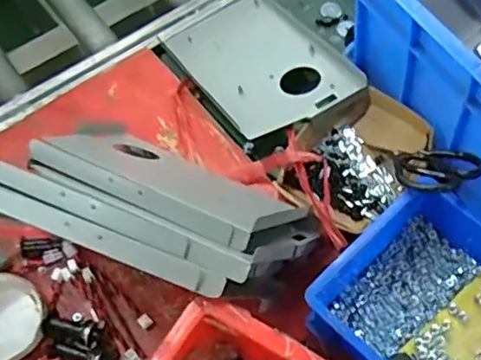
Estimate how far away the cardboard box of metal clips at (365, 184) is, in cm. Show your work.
Edge pixels: (372, 86), (293, 203)
Real size ≈ 17.2 cm
Size in the image = √((372 - 293)² + (203 - 86)²) = 141 px
Focal length ≈ 570 px
Distance from the camera = focal length × real size / size in the image = 570 × 17.2 / 141 = 69.5 cm
